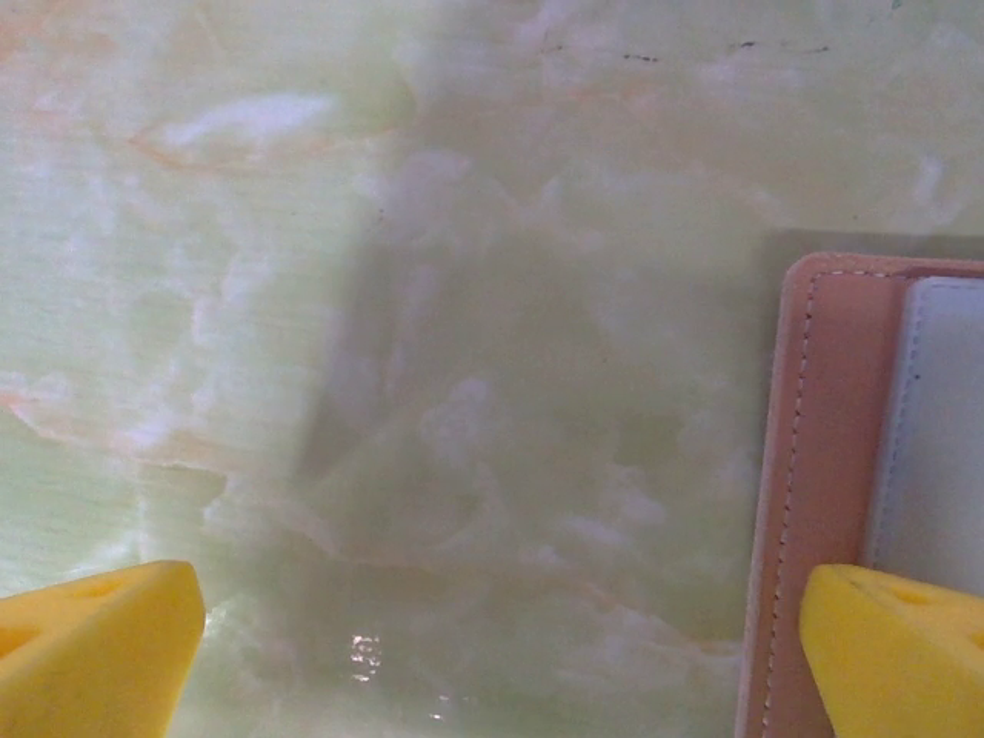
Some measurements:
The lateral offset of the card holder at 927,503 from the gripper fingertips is 6.4cm right.
